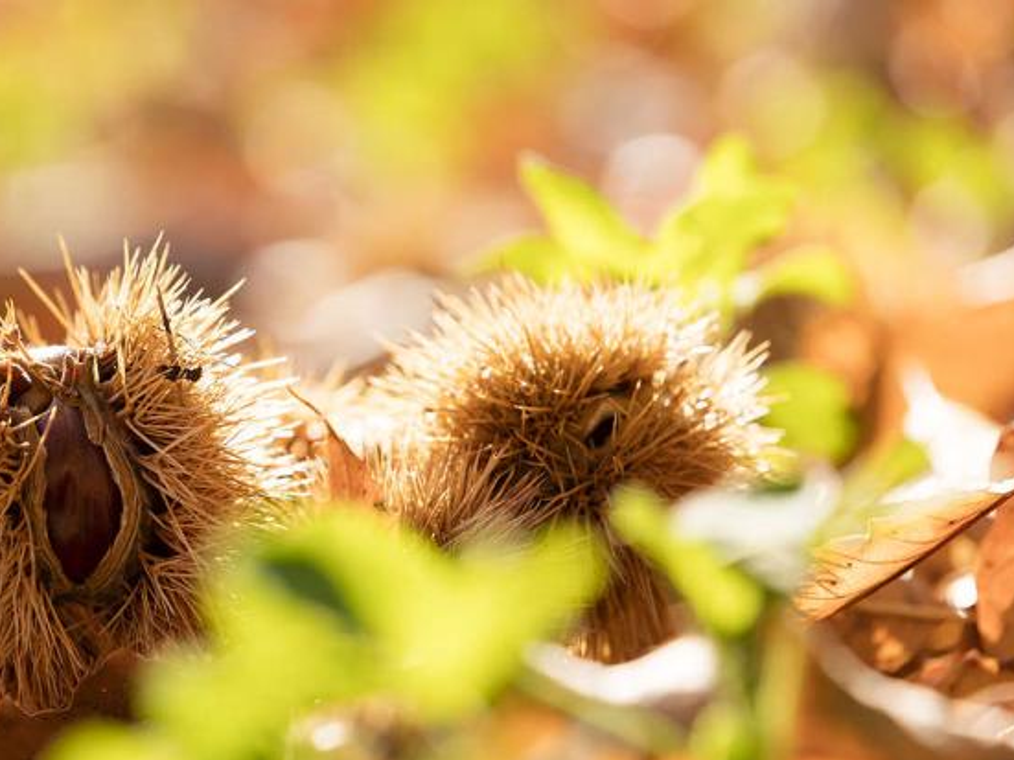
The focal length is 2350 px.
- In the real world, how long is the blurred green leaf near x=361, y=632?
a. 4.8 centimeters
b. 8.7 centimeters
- a. 4.8 centimeters
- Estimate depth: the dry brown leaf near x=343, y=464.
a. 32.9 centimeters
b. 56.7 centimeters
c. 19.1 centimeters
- a. 32.9 centimeters
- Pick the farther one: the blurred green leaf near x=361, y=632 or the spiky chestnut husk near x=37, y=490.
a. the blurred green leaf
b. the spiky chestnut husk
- b. the spiky chestnut husk
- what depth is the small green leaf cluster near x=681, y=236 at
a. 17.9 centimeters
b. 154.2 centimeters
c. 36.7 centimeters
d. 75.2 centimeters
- c. 36.7 centimeters
